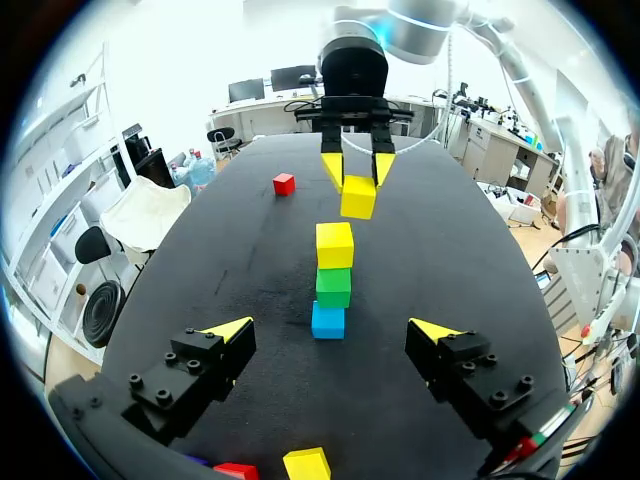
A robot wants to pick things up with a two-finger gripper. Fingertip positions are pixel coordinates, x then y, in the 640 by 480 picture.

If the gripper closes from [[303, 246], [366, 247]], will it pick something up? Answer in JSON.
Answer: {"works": true}

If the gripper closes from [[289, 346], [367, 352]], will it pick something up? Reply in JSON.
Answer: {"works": false, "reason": "misses"}

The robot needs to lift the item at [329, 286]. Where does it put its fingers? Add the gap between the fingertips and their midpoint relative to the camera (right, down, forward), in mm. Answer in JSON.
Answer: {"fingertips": [[314, 234], [369, 292]], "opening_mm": 90, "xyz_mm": [9, 16, 203]}

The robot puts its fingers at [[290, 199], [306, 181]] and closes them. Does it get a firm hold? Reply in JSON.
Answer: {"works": false, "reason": "slips"}

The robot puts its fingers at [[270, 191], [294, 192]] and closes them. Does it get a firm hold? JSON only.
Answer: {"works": true}

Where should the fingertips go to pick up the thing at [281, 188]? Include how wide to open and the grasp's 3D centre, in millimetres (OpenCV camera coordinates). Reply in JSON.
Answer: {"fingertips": [[269, 191], [301, 185]], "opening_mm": 63, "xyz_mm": [-87, -110, 396]}

